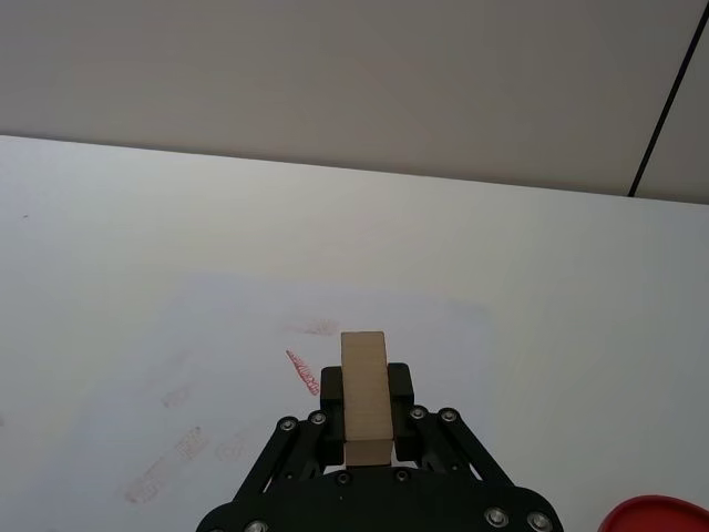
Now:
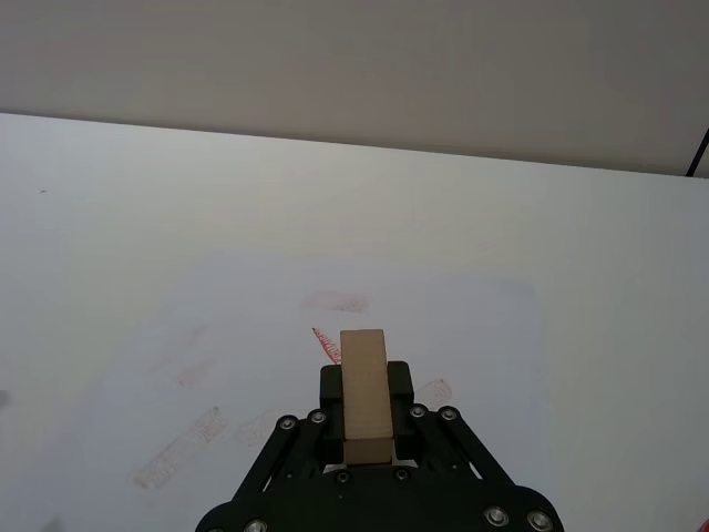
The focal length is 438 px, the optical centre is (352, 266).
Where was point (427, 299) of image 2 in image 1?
[390, 320]
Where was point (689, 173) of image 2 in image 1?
[631, 193]
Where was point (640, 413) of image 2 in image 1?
[573, 420]
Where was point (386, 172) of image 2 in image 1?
[355, 195]
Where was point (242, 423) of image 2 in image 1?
[221, 441]
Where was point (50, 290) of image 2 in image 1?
[38, 319]
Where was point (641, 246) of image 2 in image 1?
[584, 265]
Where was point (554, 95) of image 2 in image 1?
[508, 124]
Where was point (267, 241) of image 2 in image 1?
[244, 266]
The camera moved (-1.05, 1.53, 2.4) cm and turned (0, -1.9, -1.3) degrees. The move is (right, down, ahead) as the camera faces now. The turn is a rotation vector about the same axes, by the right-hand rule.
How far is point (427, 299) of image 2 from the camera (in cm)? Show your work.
Same point in image 1: (390, 320)
Lens distortion: small
Corrected for the turn = (390, 320) rotated by (0, 1.9, 1.3) degrees = (403, 321)
Shift in x = 403 − 427 = -24 px
Pixels from centre = 403 − 352 = 51 px
Depth = (focal length × move right − pixels from centre × move ahead) / shift = (438 × (-1.05) − 51 × 2.4) / (-24) = (-459.9 − 122.4) / (-24) = -582.3 / (-24) = 24.3 cm
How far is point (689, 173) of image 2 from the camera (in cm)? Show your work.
Same point in image 1: (631, 193)
Lens distortion: small
Corrected for the turn = (631, 193) rotated by (0, 1.9, 1.3) degrees = (654, 198)
Shift in x = 654 − 689 = -35 px
Pixels from centre = 654 − 352 = 302 px
Depth = (focal length × move right − pixels from centre × move ahead) / shift = (438 × (-1.05) − 302 × 2.4) / (-35) = (-459.9 − 724.8) / (-35) = -1184.7 / (-35) = 33.8 cm
